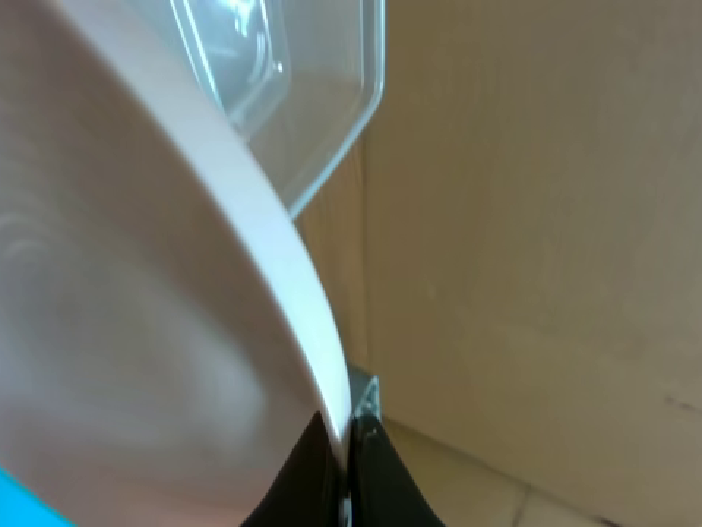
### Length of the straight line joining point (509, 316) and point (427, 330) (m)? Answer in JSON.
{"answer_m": 0.187}

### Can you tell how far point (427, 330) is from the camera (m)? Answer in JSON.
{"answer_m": 0.921}

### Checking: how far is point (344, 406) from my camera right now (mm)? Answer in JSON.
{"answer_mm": 78}

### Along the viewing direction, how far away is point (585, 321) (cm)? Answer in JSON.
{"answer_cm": 70.3}

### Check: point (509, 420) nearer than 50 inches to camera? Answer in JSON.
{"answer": true}

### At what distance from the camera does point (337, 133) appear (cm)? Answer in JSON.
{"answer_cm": 36.2}

